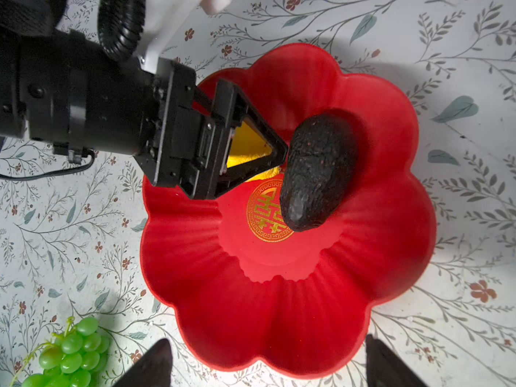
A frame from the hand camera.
| jaw tip to the fruit bowl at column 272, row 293 distance (millimetres) | 133 |
| fingertip advance needed to reach the black avocado (millimetres) | 117 |
| the black avocado lateral position vs fingertips (millimetres; count right as positive) | 41 |
